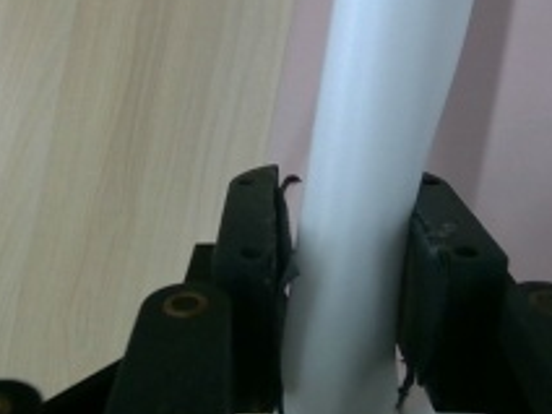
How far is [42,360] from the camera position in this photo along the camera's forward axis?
0.371 m

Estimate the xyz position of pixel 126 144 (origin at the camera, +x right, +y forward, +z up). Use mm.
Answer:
(-93, 352, 39)

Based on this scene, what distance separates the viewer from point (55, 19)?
358mm

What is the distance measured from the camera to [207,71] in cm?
33.7

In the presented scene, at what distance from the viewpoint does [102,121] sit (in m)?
0.354

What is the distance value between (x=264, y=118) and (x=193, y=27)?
7.2 cm

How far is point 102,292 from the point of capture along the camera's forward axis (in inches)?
14.19

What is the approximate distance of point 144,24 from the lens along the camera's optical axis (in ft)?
1.131

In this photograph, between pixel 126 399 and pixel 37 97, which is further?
pixel 37 97

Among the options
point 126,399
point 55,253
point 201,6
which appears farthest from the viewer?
point 55,253

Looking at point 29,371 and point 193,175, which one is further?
point 29,371

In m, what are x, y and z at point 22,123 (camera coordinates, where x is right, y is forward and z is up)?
(-0.165, 0.367, 0.055)

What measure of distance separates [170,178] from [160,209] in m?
0.020

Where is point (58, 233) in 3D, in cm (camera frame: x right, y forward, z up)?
(-13.9, 36.5, -1.6)

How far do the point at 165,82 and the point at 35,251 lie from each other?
0.458 ft

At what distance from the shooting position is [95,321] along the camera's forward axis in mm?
363

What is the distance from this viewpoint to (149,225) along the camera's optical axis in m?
0.351

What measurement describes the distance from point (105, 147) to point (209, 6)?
0.109 meters

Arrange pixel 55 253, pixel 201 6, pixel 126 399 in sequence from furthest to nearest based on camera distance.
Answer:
1. pixel 55 253
2. pixel 201 6
3. pixel 126 399

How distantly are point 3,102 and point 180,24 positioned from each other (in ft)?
0.432

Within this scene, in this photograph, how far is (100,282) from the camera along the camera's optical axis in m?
0.360

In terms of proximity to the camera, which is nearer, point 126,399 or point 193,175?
point 126,399

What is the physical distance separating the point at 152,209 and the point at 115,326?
0.254ft
